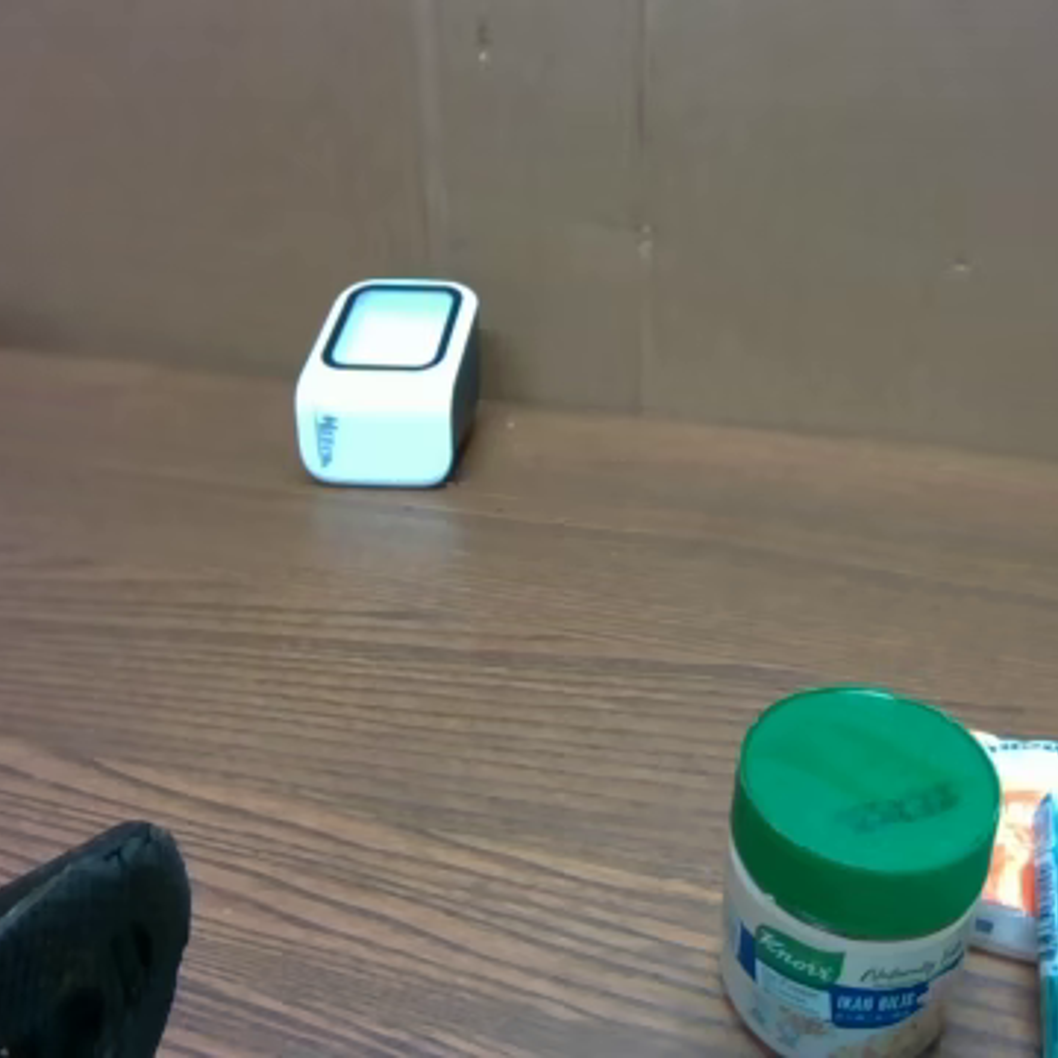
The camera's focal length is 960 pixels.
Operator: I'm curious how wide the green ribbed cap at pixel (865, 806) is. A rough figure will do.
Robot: Approximately 6 centimeters.
